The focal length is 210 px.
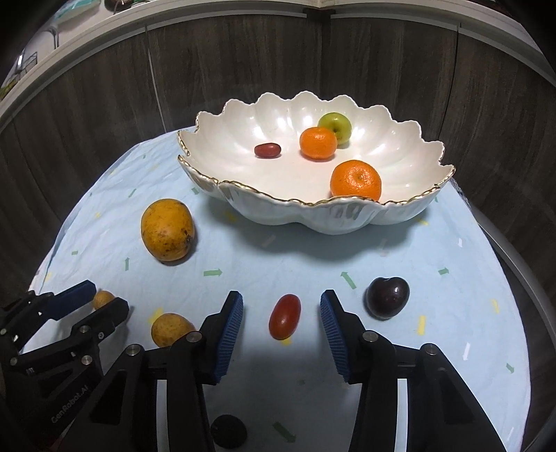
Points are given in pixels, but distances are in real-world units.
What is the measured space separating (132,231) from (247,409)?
19.6cm

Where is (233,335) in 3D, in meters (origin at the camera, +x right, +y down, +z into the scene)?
(-0.023, 0.047, 0.094)

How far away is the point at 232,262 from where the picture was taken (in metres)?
0.161

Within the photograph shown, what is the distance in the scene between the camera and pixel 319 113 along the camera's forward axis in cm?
28.6

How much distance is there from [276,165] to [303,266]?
5.37 inches

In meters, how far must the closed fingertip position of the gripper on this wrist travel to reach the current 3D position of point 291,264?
0.035

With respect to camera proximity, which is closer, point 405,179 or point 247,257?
point 247,257

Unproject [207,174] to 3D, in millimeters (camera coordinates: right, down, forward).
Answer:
(-68, -59, 182)

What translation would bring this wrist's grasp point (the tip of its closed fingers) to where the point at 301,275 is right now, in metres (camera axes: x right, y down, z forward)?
(0.014, -0.010, 0.023)

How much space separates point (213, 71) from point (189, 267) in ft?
1.504

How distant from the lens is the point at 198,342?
7.2cm

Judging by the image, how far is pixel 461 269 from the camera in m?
0.140

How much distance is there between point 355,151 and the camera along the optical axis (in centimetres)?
26.5

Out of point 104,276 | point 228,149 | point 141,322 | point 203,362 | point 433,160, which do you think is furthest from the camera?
point 228,149

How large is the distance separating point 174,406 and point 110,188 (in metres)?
0.322

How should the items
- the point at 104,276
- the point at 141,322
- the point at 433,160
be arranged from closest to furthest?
the point at 141,322, the point at 104,276, the point at 433,160

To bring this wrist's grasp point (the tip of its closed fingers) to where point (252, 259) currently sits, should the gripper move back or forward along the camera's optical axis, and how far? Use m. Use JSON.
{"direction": "forward", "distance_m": 0.033}

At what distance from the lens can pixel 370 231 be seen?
17.7 centimetres

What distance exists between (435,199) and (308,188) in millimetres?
158

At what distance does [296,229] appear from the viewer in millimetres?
180

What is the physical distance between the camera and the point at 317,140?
226 mm

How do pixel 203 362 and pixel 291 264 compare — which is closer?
pixel 203 362

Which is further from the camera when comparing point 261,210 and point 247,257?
point 247,257

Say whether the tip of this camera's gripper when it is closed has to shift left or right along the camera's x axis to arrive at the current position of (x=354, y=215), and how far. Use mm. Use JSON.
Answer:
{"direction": "right", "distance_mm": 40}

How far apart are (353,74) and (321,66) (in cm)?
13.1

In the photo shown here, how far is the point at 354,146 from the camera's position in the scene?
268 mm

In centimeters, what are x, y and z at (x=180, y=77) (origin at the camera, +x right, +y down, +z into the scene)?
(-22.2, -35.6, 33.1)
